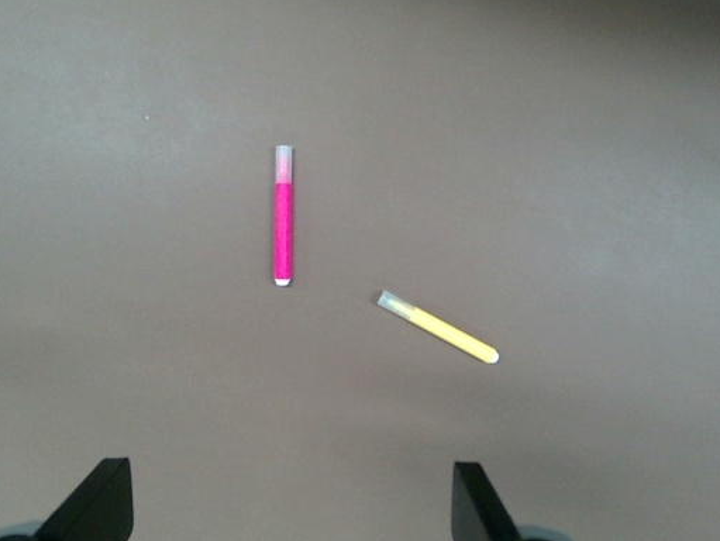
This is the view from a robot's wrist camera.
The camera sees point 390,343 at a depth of 55cm.
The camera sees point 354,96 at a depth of 53cm.
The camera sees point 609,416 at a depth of 57cm.
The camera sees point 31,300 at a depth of 52cm.
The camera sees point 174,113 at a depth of 52cm.
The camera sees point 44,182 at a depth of 51cm.
